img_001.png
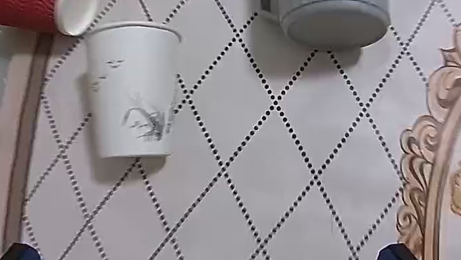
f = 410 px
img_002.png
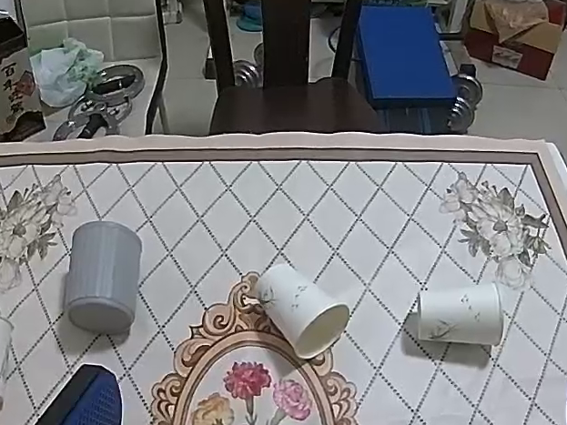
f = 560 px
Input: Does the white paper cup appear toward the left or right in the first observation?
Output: Left.
